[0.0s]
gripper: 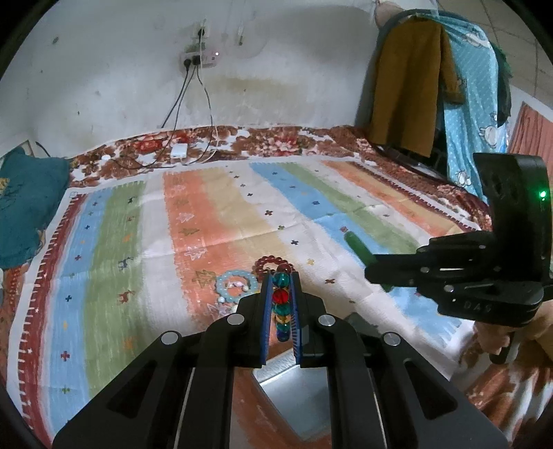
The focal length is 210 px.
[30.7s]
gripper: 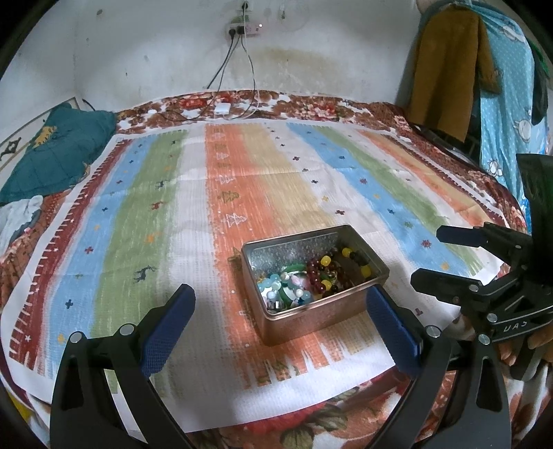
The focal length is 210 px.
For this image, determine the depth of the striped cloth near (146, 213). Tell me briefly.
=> Approximately 0.331 m.
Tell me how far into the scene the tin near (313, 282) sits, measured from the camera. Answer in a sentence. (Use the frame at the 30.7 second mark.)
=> The depth is 0.250 m.
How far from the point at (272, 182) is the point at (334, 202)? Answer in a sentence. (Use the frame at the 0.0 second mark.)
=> I'd say 0.203 m.
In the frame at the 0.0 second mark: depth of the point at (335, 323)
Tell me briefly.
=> Maybe 0.075 m.
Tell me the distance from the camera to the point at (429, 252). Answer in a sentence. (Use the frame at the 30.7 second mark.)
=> It's about 0.324 m away.
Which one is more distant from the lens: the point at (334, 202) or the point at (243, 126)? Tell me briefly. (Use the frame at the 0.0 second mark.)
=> Probably the point at (243, 126).
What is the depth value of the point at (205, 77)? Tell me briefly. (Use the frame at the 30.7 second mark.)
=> Close to 0.836 m.
